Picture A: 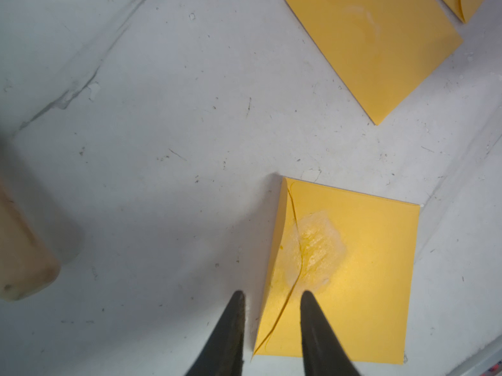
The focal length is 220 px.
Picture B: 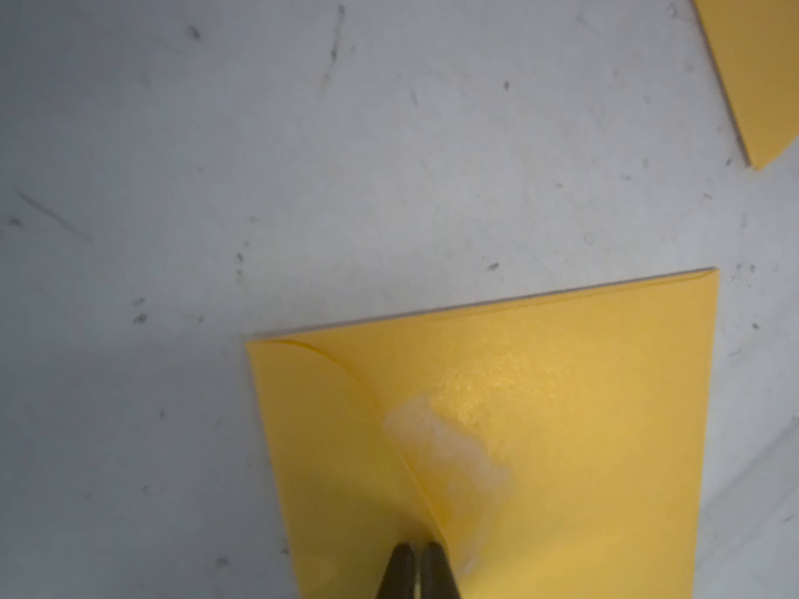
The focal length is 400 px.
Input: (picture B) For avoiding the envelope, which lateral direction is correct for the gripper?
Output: Left
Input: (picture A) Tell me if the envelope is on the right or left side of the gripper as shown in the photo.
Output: Right
